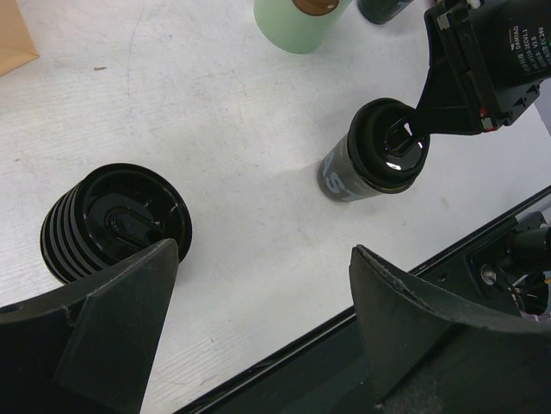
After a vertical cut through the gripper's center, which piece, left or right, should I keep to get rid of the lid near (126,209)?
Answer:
right
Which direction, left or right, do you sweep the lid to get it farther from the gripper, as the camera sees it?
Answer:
left
